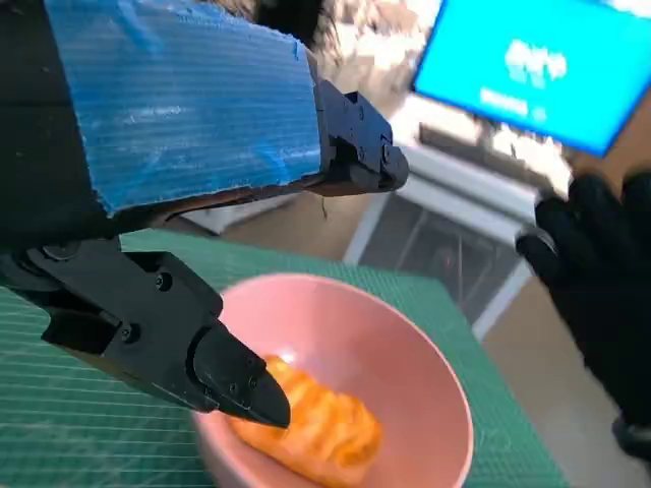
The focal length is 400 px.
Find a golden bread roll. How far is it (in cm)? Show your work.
Position in the image: (329, 444)
Opposite edges: (286, 466), (327, 389)
Apparent span = sqrt((327 - 286)^2 + (466 - 389)^2) = 87 px
Actual span: about 5.9 cm
Depth = focal length * actual span / apparent span = 400 * 5.9 / 87 = 27.1 cm
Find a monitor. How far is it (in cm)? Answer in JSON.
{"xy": [556, 68], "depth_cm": 112.9}
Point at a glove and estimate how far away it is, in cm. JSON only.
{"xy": [586, 249], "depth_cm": 23.7}
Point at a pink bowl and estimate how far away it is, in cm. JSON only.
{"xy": [321, 324], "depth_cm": 36.8}
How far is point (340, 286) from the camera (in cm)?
36.4
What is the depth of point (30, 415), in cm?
26.8
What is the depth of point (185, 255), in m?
0.47
